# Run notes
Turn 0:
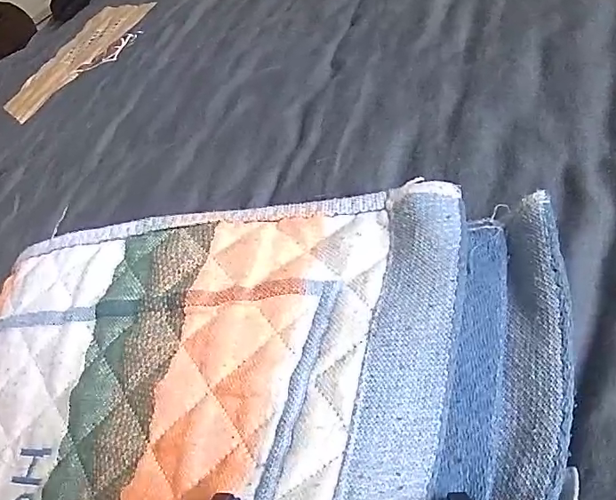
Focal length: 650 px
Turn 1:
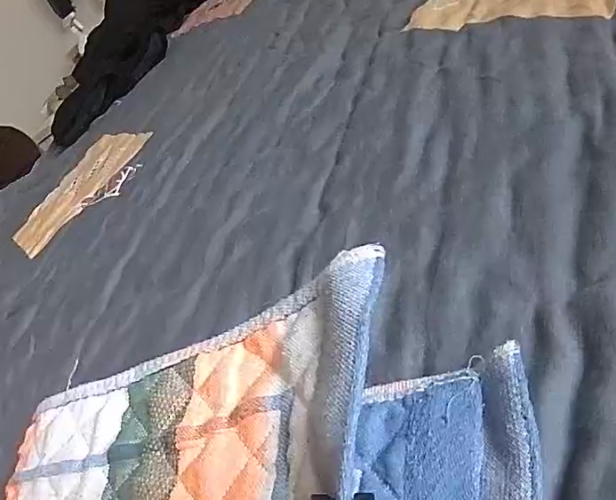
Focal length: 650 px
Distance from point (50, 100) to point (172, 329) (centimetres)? 172.2 cm.
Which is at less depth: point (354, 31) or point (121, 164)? Point (354, 31).
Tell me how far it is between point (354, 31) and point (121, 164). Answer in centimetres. 28.0 cm.
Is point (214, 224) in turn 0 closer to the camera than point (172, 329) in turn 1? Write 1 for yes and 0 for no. 1
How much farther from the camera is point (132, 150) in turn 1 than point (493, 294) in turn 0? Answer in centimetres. 51.4 cm.
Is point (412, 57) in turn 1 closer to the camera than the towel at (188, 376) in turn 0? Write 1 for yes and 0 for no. 0
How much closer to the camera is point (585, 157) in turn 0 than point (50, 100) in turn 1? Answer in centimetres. 164.4 cm.
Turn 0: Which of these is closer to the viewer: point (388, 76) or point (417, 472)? Point (417, 472).
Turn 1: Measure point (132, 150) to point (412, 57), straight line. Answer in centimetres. 35.6 cm.
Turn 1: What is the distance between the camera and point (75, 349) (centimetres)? 41.2 cm.
